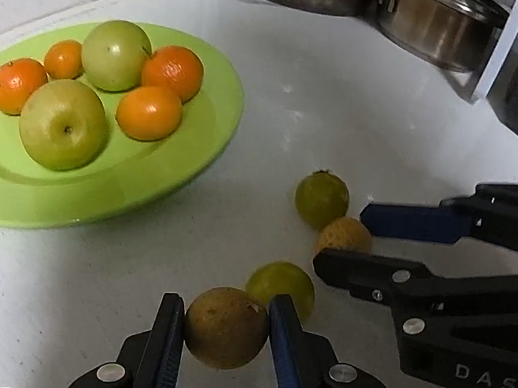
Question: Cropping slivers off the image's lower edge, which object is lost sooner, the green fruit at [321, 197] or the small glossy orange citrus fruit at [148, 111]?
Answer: the green fruit

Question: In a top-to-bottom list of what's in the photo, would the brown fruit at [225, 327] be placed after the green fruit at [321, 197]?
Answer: yes

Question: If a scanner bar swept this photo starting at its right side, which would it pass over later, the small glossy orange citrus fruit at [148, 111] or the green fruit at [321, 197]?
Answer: the small glossy orange citrus fruit

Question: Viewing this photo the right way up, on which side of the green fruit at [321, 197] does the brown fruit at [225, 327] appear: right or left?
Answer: left

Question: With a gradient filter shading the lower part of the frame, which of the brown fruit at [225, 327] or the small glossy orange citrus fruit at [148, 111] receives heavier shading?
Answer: the brown fruit

